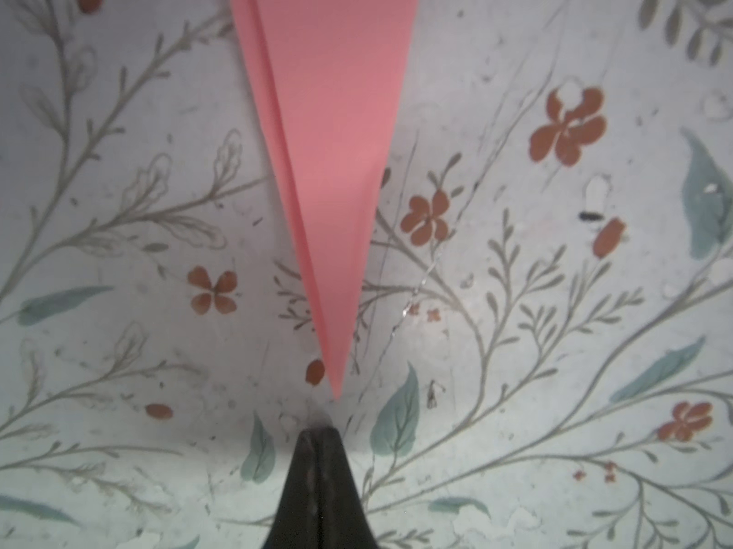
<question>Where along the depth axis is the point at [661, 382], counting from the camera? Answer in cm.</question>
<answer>~10.5 cm.</answer>
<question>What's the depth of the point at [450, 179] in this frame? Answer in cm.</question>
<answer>~7.8 cm.</answer>
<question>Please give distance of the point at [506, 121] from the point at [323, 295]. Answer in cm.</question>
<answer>~5.8 cm.</answer>
